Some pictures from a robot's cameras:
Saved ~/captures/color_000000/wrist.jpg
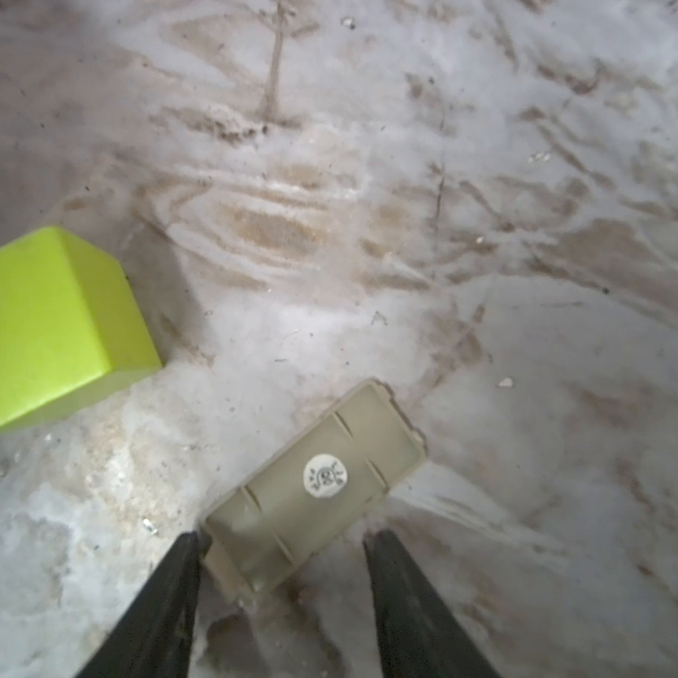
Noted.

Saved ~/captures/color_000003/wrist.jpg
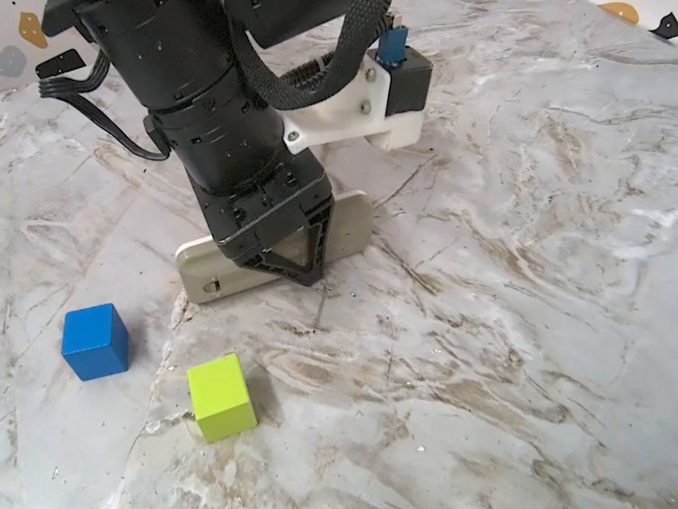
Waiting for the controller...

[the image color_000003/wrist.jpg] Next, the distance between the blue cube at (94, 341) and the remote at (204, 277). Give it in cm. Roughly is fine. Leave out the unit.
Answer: 8
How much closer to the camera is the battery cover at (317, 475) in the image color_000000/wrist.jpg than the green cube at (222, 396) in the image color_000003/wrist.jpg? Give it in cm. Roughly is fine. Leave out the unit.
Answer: 17
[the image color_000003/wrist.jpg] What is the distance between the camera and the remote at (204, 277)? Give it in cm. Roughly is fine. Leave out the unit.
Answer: 33
